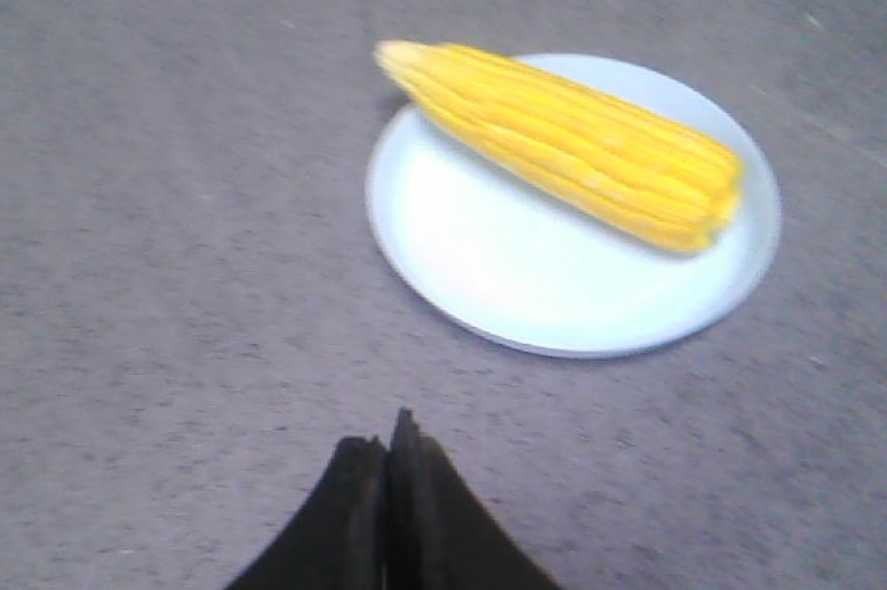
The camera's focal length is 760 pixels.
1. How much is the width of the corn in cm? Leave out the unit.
4.8
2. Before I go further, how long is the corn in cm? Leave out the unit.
19.1
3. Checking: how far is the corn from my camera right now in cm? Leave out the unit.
32.6
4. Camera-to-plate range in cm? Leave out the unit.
34.9
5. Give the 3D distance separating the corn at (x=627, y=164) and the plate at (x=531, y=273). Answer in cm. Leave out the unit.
6.2
